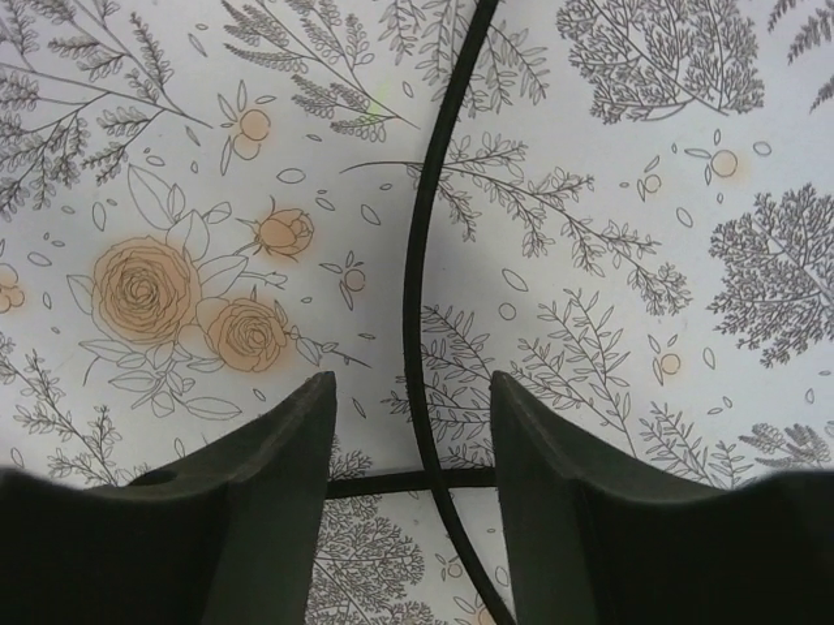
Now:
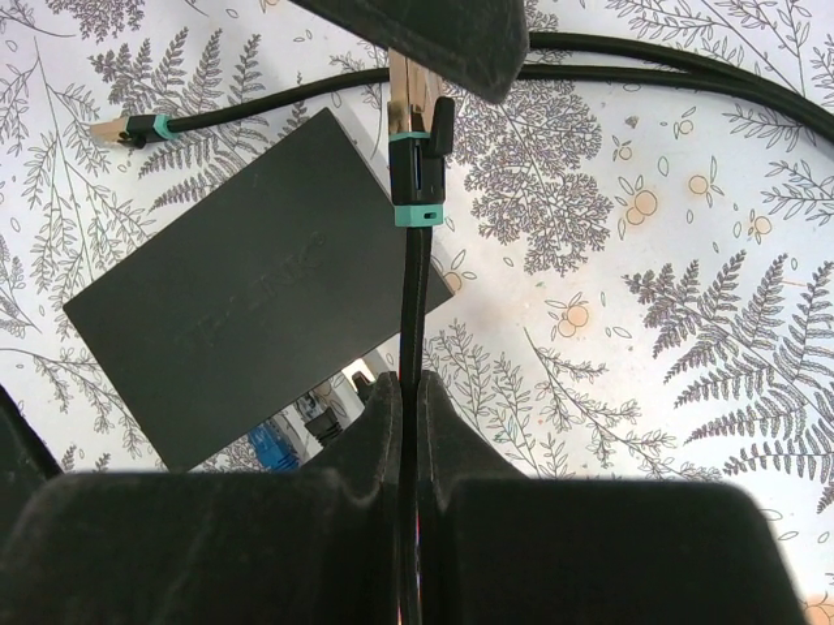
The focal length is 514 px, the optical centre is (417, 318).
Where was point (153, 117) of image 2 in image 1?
out of view
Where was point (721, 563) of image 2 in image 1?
on the gripper
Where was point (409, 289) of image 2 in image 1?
moved
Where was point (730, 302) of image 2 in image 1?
out of view
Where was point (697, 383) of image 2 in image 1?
out of view
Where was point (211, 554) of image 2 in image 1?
on the gripper
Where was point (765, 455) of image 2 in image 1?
out of view
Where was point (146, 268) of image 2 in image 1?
out of view
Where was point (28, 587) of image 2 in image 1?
on the gripper
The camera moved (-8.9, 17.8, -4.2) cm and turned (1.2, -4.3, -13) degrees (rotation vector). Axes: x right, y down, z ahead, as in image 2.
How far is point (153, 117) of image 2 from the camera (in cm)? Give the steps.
Match in image 1: out of view, so can't triangulate
Depth ~ 24.0 cm
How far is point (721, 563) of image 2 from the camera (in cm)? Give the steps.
Match in image 1: it moves with the camera, so can't triangulate
Depth ~ 3.1 cm
